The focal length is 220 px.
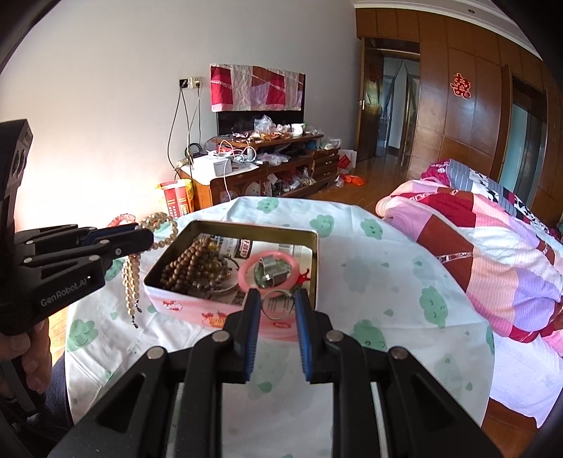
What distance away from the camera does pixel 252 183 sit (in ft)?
4.573

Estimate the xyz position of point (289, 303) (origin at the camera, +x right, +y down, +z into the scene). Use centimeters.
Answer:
(1.8, 7.5, 24.8)

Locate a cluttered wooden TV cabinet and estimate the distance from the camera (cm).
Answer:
(267, 169), 142.5 cm

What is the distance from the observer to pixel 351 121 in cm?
256.3

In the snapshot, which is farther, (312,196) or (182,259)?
(312,196)

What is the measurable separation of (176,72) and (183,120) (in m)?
0.378

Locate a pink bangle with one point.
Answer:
(269,269)

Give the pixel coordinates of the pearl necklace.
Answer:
[131,278]

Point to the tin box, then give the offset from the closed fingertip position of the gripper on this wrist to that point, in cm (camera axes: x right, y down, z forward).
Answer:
(197, 310), offset (-8.1, 3.7, 7.7)

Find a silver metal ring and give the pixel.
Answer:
[277,304]

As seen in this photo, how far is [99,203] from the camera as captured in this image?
1083mm

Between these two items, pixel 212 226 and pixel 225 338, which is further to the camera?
pixel 212 226

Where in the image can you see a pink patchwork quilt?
(493, 246)

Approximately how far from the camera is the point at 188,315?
21.6 cm

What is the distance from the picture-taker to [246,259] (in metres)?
0.287

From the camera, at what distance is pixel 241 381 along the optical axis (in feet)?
0.210

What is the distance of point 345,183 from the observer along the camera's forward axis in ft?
7.333

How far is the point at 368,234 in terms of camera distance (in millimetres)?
362

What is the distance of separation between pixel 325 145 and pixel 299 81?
0.658 metres

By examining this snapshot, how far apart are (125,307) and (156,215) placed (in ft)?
0.499

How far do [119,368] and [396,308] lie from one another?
0.337m

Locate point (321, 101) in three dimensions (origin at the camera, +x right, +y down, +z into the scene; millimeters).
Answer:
(513, -1533, 2000)

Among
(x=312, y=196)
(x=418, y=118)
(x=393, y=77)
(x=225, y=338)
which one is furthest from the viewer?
(x=393, y=77)
